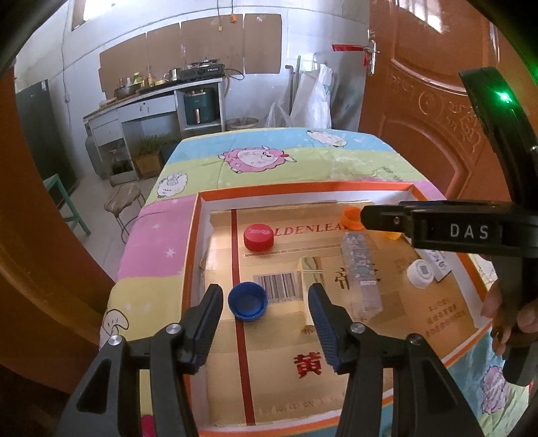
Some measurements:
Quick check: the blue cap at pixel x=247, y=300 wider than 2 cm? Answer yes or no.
yes
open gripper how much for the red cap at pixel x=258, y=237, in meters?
Around 0.029 m, I'd say.
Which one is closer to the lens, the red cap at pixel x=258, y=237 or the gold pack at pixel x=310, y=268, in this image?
I'd say the gold pack.
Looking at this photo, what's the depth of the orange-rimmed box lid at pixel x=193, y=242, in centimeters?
That's 18.1 cm.
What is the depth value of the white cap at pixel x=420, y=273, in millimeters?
161 mm or so.
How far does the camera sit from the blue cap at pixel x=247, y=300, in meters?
Its depth is about 0.153 m.
